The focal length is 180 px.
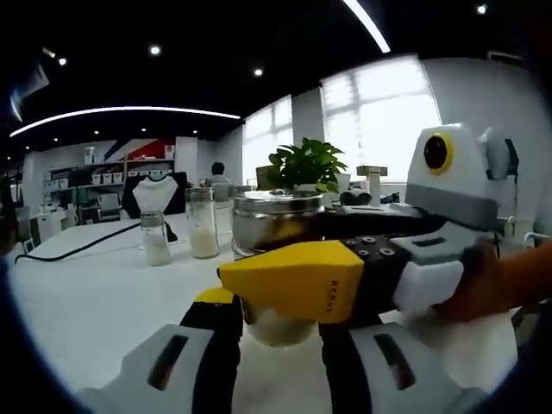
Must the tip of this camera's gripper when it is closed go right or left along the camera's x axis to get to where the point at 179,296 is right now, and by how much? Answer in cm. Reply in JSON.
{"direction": "left", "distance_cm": 11.5}

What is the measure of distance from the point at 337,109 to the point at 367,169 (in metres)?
1.40

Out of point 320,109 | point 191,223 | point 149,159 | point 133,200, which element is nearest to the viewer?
point 191,223

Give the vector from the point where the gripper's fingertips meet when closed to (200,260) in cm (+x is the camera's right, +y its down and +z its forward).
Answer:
(-13.6, 4.4, 15.4)

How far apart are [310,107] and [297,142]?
2.144 ft

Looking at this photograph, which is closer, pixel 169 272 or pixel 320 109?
pixel 169 272

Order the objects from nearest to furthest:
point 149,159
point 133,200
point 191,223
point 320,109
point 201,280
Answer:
point 201,280, point 191,223, point 133,200, point 320,109, point 149,159

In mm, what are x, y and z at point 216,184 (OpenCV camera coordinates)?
(-950, -317, 2530)

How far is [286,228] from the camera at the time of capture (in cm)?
7.9

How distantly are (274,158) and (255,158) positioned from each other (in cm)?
313.0

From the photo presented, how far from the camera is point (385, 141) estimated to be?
1927mm

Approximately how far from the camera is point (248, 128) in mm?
4062

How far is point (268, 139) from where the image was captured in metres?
3.55

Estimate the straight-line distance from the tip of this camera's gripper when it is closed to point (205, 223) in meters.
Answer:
0.20

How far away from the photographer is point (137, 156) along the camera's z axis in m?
3.64

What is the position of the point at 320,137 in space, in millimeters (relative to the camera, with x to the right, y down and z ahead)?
(594, -1046, 2605)

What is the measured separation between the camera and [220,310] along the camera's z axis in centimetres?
7.4

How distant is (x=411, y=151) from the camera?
5.520ft

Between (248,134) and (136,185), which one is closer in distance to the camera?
(136,185)

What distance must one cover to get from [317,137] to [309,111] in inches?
20.18

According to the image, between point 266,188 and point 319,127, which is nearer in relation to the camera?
point 266,188

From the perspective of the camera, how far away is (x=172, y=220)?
71.0cm

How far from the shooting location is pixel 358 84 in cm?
202.5

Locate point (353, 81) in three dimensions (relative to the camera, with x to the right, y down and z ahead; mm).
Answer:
(1056, -1835, 2066)

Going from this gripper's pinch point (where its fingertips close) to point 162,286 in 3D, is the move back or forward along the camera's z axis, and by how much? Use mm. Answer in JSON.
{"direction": "forward", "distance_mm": 55}

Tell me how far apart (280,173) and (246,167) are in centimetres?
347.8

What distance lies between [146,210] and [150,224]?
34.00 inches
